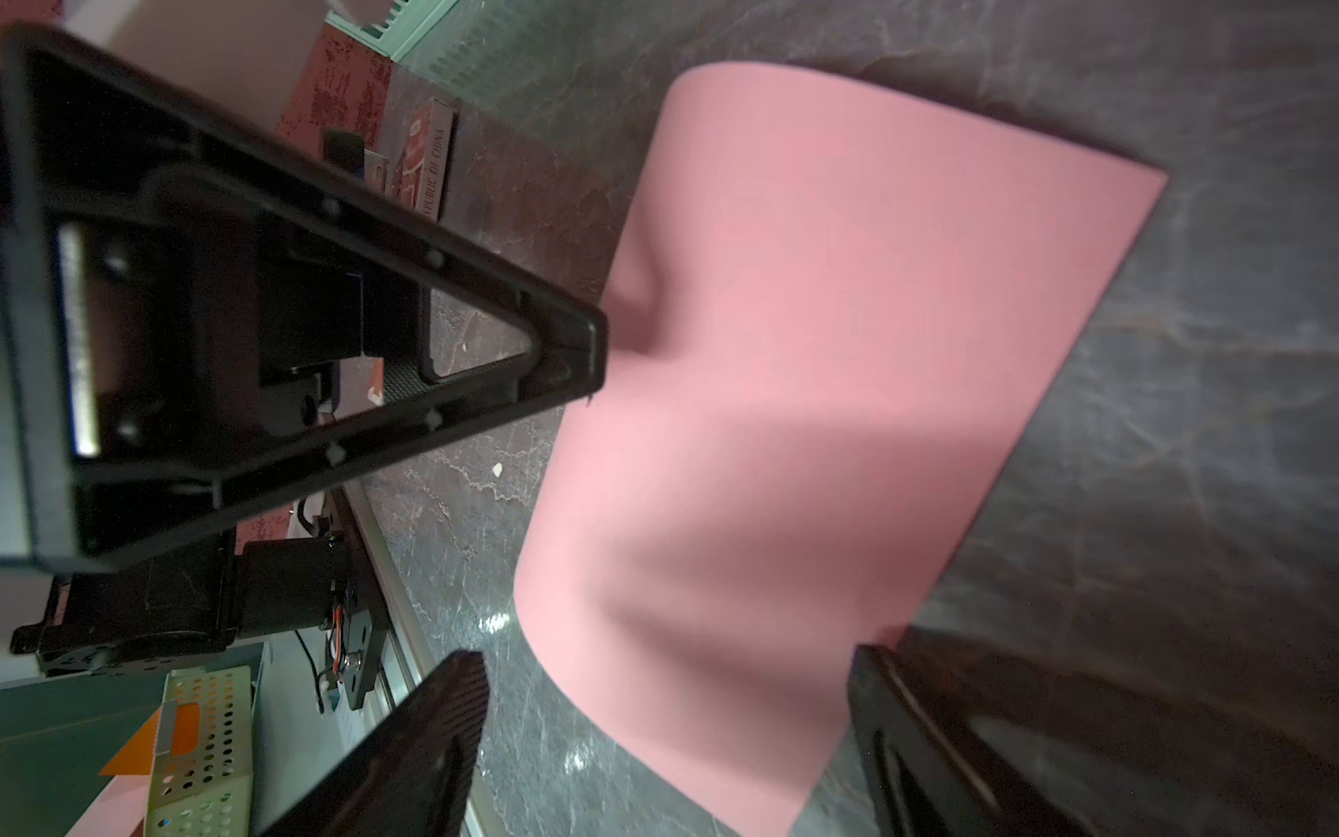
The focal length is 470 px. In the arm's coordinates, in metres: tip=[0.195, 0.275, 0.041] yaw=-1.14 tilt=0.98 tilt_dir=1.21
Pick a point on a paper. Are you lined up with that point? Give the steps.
Paper: at (872, 251)
Spot straight below the gripper: (743, 649)
Gap right in the picture ≈ 0.038 m
Gap up in the picture ≈ 0.080 m
Picture right, in the arm's axes = (cos(yaw), sin(yaw)) = (cos(-1.14), sin(-1.14)) = (0.418, -0.909)
Picture up, in the arm's axes = (-sin(yaw), cos(yaw)) = (0.909, 0.418)
Move = gap right × picture right + gap up × picture up = 0.038 × (0.418, -0.909) + 0.080 × (0.909, 0.418) = (0.089, -0.001) m
New position = tip + move = (0.195, 0.275) + (0.089, -0.001) = (0.284, 0.274) m
Distance to move = √(0.089² + (-0.001)²) = 0.089 m
Lined up (within 0.02 m)? 0.089 ≥ 0.02, so no
